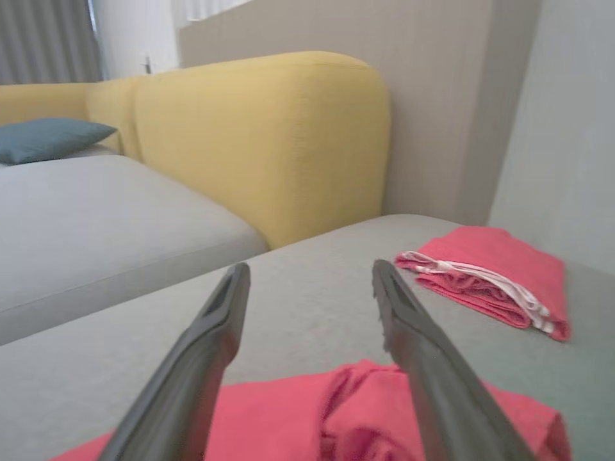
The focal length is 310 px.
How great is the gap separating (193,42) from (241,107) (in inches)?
40.63

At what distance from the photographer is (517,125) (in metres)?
0.805

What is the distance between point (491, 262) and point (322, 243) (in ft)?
0.792

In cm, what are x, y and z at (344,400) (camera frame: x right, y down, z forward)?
(2.0, 9.0, 16.1)

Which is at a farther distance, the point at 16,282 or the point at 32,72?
the point at 32,72

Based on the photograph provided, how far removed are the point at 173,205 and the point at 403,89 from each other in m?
0.601

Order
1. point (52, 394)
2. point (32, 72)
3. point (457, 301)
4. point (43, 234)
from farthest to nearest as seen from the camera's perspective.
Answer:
point (32, 72)
point (43, 234)
point (457, 301)
point (52, 394)

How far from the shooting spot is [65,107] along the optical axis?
7.281 feet

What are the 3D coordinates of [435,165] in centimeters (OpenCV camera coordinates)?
(29.7, -15.1, 72.7)

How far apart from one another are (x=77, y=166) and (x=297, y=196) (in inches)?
37.35

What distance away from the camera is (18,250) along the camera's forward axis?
0.505 m

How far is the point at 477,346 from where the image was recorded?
292 mm

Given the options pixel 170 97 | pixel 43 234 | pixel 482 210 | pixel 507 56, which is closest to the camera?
pixel 43 234

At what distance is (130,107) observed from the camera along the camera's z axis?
1408 mm

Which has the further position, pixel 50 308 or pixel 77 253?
pixel 77 253

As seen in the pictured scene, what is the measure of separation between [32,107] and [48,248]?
2344mm

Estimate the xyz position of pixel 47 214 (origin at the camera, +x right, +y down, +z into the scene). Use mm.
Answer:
(-544, -35, 642)

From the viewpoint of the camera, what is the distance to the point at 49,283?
44.7 centimetres

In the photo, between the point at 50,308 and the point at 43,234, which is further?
the point at 43,234

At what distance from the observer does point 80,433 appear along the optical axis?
20.5cm

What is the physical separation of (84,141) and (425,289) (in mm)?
1628

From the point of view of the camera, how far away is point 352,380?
0.563 ft

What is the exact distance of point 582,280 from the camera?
424 mm
